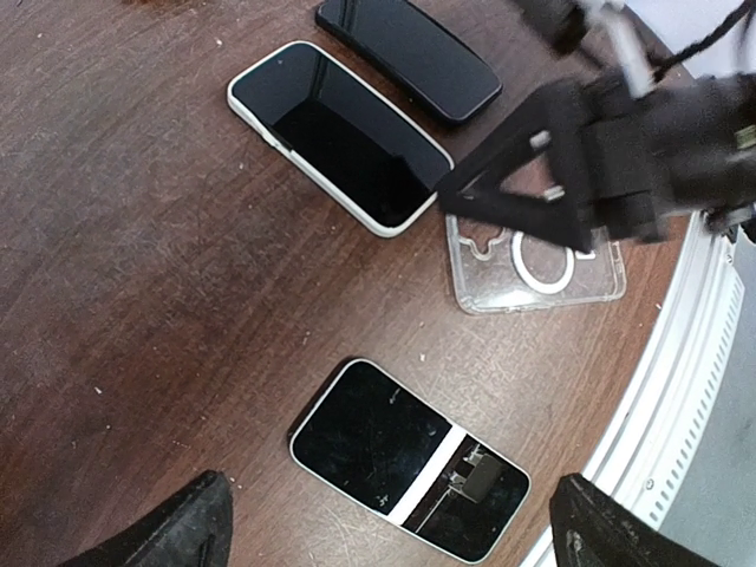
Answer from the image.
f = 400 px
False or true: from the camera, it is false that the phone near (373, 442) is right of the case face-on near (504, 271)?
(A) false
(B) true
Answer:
(B) true
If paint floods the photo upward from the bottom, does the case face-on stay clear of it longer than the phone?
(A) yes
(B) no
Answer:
(A) yes
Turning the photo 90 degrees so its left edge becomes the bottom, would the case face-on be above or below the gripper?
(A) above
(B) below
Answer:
(A) above
